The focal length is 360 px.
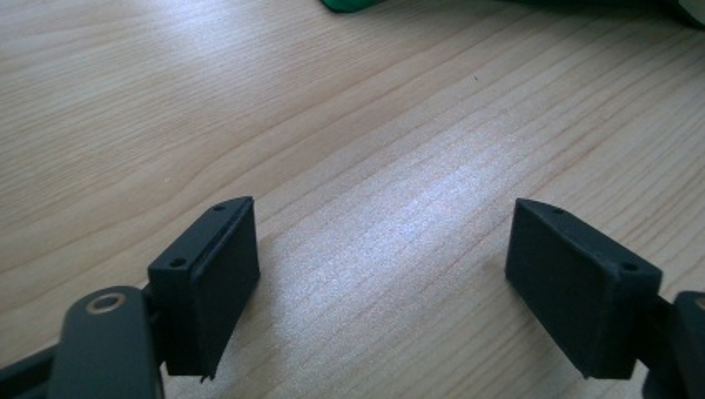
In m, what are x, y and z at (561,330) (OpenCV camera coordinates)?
(0.044, 0.027, 0.075)

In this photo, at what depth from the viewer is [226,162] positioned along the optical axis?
13.0cm

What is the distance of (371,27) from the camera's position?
0.547 feet

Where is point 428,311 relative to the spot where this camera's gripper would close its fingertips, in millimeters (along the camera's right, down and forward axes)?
(12, 25, -9)

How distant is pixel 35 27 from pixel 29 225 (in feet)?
0.360

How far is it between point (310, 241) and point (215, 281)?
0.047m

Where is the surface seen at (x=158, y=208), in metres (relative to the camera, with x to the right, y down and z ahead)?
(-0.065, 0.003, 0.121)

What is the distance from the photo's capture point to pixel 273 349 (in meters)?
0.099

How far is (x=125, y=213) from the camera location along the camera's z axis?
12.0cm

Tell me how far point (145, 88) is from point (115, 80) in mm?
15

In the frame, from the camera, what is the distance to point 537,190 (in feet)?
0.407

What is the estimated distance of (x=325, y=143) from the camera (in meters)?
0.134

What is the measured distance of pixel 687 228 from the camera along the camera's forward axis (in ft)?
0.384

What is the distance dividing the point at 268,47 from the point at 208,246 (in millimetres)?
120

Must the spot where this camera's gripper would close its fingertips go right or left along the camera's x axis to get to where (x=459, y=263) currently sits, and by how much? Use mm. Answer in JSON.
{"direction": "right", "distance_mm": 23}

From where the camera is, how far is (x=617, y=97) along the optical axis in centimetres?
14.5

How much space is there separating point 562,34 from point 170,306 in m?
0.189

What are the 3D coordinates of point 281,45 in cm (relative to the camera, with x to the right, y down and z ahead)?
(-3.2, -6.9, 16.1)

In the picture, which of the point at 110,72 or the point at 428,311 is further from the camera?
the point at 110,72

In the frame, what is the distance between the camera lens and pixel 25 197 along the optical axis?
0.405 feet

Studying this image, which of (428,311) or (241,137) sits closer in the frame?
(428,311)

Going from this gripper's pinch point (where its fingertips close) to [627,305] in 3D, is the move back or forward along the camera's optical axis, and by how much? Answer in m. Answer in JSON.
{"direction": "back", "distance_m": 0.051}

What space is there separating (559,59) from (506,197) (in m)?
0.079

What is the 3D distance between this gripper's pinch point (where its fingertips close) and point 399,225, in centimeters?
0.7

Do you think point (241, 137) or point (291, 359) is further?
point (241, 137)
